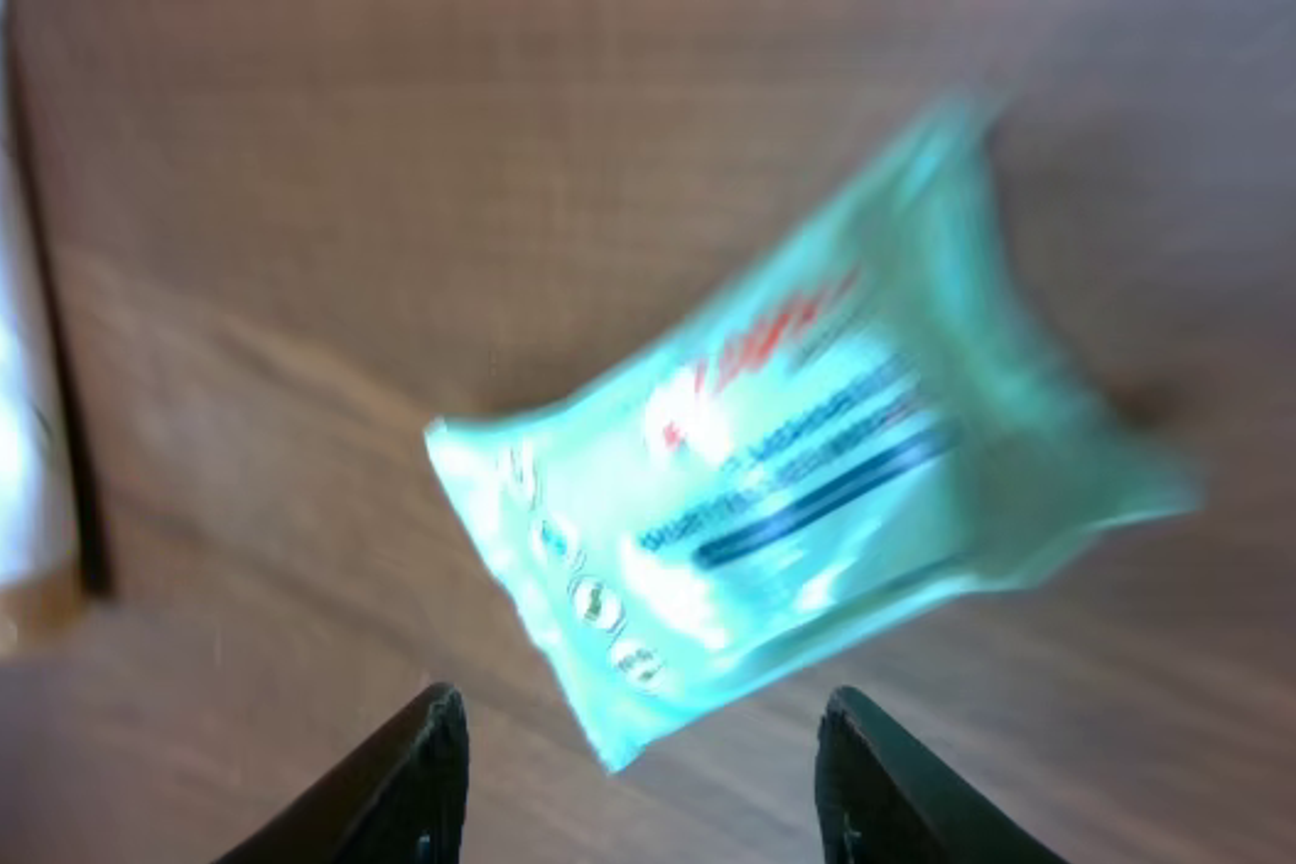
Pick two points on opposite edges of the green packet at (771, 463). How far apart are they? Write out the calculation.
Physical size ≈ 11.8 cm
Edge pixels: (517, 602), (1032, 322)
Size in the image = √((1032 - 517)² + (602 - 322)²) = 586 px
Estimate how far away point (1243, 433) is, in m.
0.130
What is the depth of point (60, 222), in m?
0.254
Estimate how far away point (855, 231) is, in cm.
13.8
